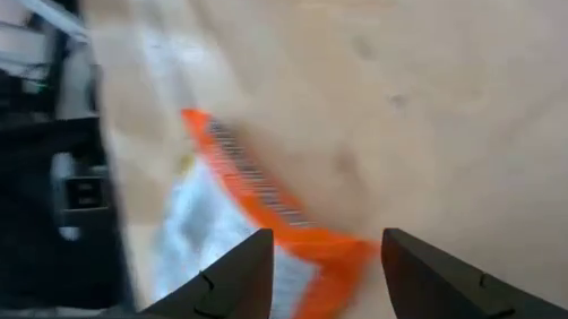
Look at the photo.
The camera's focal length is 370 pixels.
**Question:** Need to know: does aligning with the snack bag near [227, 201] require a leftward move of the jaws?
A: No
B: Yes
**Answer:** B

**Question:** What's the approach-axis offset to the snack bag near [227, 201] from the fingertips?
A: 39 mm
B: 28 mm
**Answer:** A

